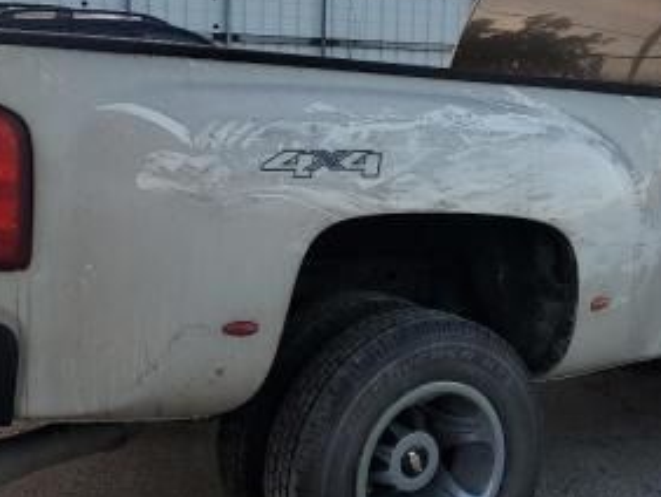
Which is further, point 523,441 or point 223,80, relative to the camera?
point 523,441

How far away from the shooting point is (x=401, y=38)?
1905cm

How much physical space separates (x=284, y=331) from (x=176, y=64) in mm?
848

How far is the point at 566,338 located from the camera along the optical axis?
11.5 ft

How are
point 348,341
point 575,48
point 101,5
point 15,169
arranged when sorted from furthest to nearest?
point 101,5 → point 575,48 → point 348,341 → point 15,169

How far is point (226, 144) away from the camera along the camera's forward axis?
8.99 ft

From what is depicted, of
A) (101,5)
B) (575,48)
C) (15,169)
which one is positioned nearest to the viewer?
(15,169)

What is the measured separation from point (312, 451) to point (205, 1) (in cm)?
1538

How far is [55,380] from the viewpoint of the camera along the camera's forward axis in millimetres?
2726

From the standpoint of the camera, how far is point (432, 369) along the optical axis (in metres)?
3.08

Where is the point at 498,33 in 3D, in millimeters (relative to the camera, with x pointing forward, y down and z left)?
(4950, -933, -728)

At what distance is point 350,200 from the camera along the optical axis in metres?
2.93

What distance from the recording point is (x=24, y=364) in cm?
268

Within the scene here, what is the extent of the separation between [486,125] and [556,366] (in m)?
0.85

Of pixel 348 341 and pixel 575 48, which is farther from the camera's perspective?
pixel 575 48

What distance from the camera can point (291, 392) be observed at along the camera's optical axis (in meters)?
3.06

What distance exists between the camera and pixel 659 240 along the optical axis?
11.7ft

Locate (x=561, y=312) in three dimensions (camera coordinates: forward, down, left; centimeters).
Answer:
(350, 20, -71)

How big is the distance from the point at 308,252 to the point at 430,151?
436mm

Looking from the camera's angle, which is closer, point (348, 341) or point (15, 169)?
point (15, 169)

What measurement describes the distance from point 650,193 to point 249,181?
1395mm

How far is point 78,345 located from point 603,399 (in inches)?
123

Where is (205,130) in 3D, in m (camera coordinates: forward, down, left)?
(2.72, -0.27, 0.29)
